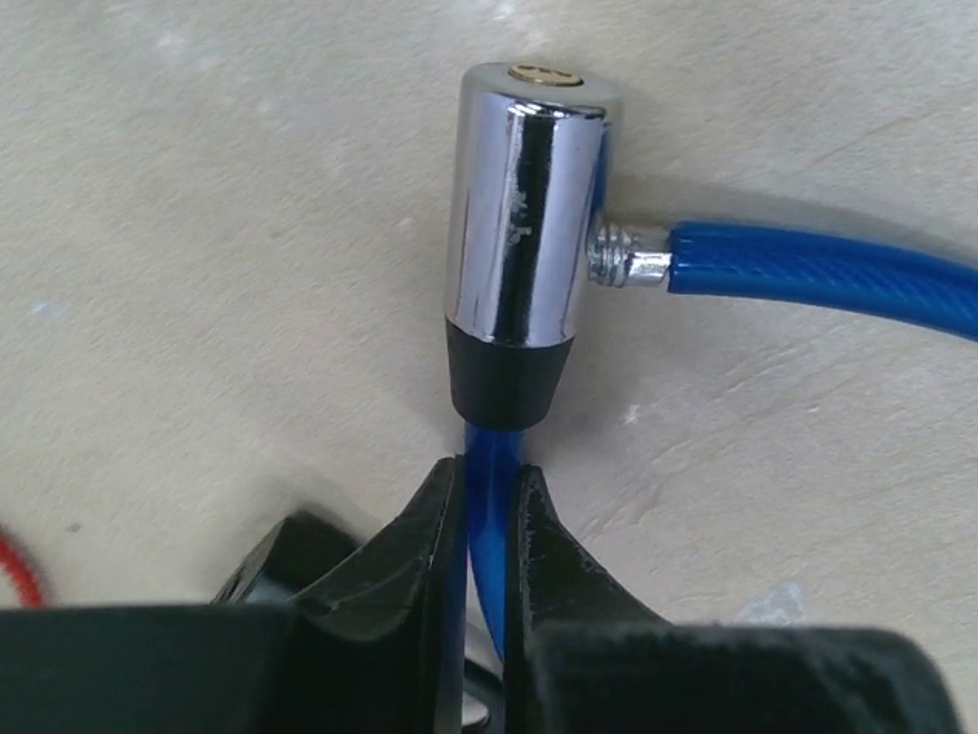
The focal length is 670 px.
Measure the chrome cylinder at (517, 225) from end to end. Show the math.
Physical span ≈ 4.3 cm
Endpoints: (496, 342), (546, 68)
Apparent span = sqrt((546 - 496)^2 + (342 - 68)^2) = 279 px
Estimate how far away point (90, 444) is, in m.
0.167
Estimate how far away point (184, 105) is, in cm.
12.3
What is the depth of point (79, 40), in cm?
11.9
